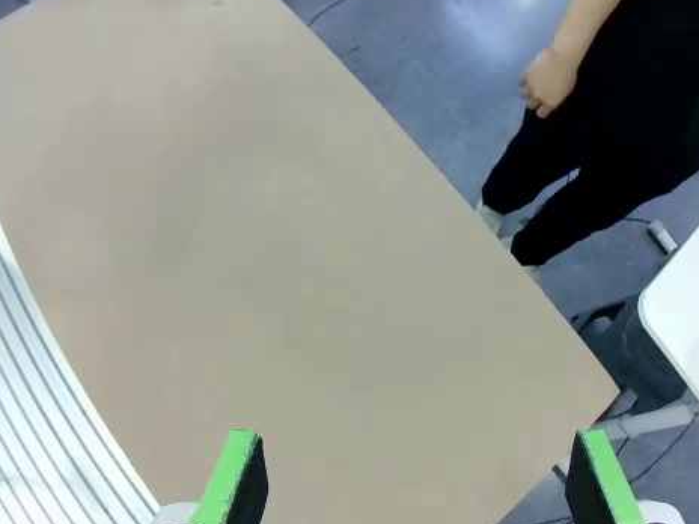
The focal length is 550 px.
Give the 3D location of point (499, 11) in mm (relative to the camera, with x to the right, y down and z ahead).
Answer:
(684, -1204, 2346)

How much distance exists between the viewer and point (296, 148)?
806 mm

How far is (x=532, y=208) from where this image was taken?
6.233 ft

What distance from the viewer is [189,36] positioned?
0.865 metres

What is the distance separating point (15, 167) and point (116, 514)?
0.540m

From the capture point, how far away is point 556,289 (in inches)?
70.73

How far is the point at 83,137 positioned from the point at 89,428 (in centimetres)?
43.9

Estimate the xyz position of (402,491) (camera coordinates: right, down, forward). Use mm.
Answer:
(63, 286, 637)

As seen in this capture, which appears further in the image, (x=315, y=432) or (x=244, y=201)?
(x=244, y=201)

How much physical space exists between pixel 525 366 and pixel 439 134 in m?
1.402

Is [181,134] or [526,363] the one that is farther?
[181,134]

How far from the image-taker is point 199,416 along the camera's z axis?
64.0 centimetres

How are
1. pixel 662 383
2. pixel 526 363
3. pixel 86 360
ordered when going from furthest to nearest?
pixel 662 383 → pixel 526 363 → pixel 86 360

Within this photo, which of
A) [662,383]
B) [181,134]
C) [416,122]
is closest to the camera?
[181,134]

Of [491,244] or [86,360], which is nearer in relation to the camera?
[86,360]

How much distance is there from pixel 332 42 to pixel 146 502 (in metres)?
1.862

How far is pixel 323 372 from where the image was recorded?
68.3cm

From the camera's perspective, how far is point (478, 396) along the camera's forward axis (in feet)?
2.294

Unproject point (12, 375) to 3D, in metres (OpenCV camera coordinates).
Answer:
(-0.541, 0.168, 0.744)

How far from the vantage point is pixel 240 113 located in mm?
817

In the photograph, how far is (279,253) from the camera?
0.737 metres

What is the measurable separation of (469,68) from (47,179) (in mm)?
1835

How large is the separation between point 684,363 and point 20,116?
1170 millimetres
